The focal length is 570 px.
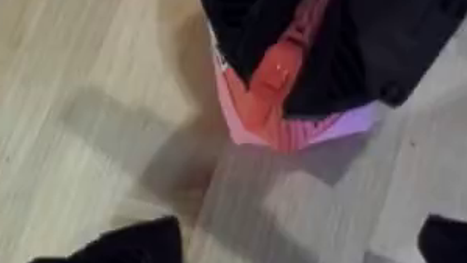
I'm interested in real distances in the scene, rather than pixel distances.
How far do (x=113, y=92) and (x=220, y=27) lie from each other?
0.12 m

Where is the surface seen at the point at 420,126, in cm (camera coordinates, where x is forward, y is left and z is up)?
(32.5, -10.2, 0.2)

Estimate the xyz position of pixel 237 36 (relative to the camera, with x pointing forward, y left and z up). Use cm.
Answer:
(23.6, -0.1, 3.8)

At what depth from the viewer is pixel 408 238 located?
0.988ft

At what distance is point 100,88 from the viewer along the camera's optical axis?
33.4 cm

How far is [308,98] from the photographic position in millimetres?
233

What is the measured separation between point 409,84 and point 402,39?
0.053 feet

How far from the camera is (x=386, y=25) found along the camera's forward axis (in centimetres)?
19.1

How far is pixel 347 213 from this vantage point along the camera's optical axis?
30.6 centimetres

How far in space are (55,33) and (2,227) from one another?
4.90 inches

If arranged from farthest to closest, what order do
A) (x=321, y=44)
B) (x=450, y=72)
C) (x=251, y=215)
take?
(x=450, y=72) → (x=251, y=215) → (x=321, y=44)

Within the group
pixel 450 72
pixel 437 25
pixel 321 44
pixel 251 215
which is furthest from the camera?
pixel 450 72

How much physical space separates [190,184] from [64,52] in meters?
0.12

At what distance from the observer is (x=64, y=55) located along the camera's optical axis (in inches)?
13.49

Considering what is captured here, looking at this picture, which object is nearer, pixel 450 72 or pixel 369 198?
pixel 369 198

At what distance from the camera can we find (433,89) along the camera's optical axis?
334 mm

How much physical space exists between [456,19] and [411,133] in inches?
5.92

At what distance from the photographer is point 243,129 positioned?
0.30 m

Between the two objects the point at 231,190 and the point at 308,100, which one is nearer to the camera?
the point at 308,100

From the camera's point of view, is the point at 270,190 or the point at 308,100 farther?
the point at 270,190

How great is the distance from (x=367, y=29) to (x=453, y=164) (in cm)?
15.1

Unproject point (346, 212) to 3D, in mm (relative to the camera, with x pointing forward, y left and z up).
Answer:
(306, -59, -43)

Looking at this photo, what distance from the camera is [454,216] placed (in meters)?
0.31
